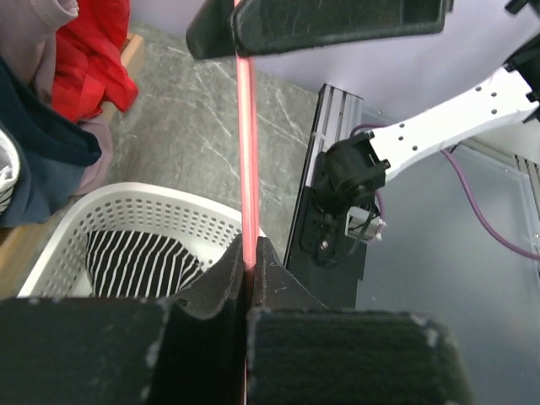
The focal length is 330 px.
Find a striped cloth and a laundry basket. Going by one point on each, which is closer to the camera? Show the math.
Striped cloth: pixel (130, 263), depth ≈ 33.6 cm
Laundry basket: pixel (201, 223), depth ≈ 42.9 cm
Comparison: 33.6 < 42.9
Answer: striped cloth
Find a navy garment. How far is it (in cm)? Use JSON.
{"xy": [55, 149], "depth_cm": 26.7}
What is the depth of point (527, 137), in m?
0.782
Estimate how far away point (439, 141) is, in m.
0.411
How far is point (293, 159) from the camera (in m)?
0.592
